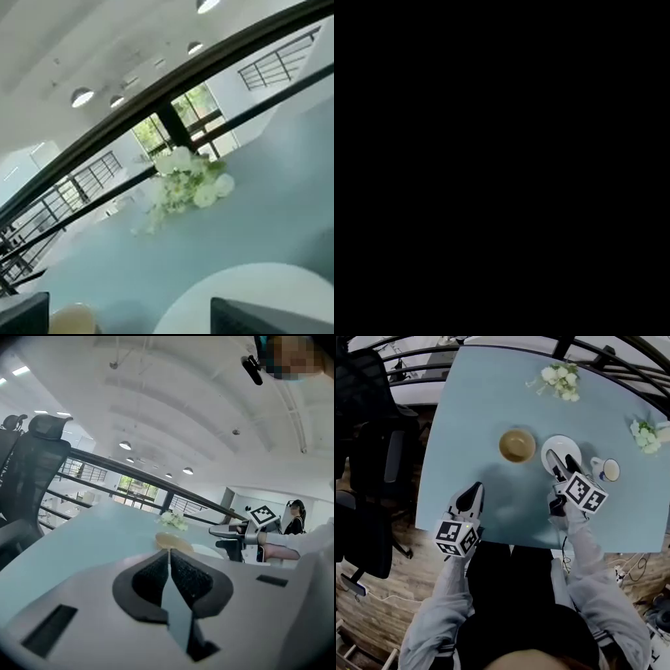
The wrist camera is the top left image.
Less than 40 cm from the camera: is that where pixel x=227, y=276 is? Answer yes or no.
yes
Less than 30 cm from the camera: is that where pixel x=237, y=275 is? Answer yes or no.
yes
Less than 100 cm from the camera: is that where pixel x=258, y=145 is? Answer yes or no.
yes
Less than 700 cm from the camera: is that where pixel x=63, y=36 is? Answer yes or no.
yes
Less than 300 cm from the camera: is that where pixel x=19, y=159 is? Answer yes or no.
no
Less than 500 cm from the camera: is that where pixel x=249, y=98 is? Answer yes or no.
no
